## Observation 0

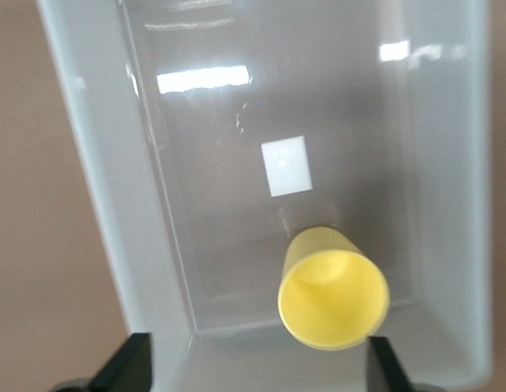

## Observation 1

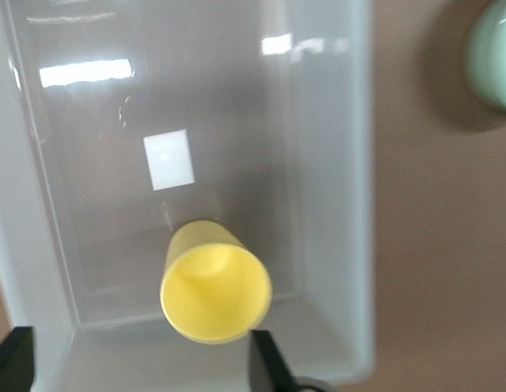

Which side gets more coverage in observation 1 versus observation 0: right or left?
right
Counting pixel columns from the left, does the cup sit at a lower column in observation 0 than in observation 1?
no
